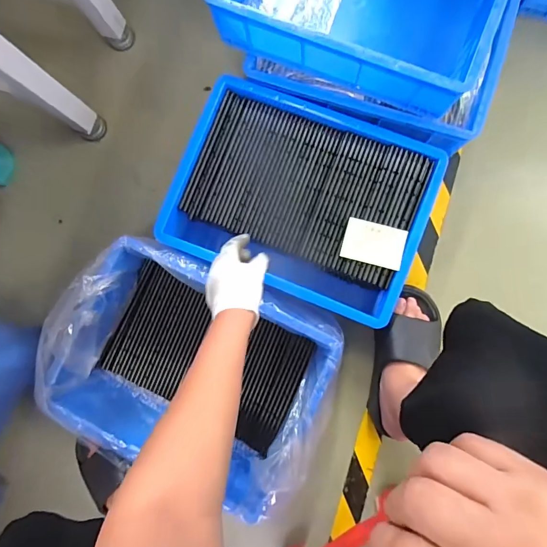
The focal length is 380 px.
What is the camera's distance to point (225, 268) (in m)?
0.49

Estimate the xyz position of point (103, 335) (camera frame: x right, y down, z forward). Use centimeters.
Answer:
(-29.3, 10.6, 67.7)

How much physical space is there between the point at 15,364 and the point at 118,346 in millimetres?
160

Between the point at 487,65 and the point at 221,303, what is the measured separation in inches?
22.84

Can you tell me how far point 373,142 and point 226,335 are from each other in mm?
410

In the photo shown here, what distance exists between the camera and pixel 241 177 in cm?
66.1

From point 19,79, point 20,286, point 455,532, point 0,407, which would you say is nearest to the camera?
point 455,532

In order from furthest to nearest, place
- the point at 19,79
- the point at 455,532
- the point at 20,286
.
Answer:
1. the point at 20,286
2. the point at 19,79
3. the point at 455,532

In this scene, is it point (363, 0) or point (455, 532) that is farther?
point (363, 0)

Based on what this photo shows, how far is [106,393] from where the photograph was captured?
27.68 inches

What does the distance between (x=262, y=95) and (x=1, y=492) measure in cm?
86.8

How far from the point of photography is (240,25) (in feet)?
1.89

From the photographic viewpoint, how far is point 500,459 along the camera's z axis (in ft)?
0.62

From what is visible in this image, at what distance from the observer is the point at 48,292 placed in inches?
29.60

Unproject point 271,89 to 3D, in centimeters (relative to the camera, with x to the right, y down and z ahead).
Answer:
(-0.3, -32.0, 64.5)

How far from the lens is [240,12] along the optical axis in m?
0.52

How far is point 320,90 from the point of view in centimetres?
64.9

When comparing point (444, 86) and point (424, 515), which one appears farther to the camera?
point (444, 86)

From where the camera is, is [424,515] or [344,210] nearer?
[424,515]

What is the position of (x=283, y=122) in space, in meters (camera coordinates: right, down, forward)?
(0.019, -0.266, 0.653)

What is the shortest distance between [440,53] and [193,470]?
0.72 m

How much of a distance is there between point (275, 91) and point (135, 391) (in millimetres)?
597

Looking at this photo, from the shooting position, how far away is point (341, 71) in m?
0.58
